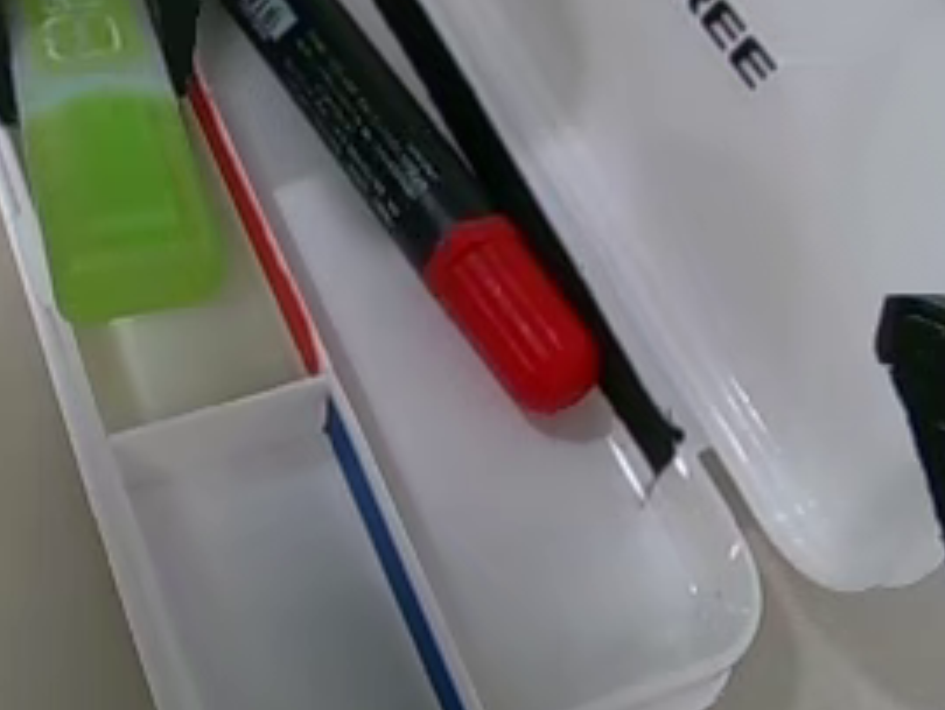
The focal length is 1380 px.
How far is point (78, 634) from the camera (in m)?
0.21
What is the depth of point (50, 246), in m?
0.22
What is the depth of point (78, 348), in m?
0.24
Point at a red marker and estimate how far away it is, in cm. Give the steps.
Position in the image: (467, 253)
Edges: (359, 184), (434, 127)
Size in pixels = √((434 - 359)² + (184 - 127)²) = 94 px
Real size ≈ 1.7 cm
Depth = focal length × real size / size in pixels = 1380 × 1.7 / 94 = 25.0 cm
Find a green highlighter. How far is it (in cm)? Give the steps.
Position in the image: (127, 222)
Edges: (20, 100), (163, 66)
Size in pixels = √((163 - 20)² + (100 - 66)²) = 147 px
Real size ≈ 2.5 cm
Depth = focal length × real size / size in pixels = 1380 × 2.5 / 147 = 23.5 cm
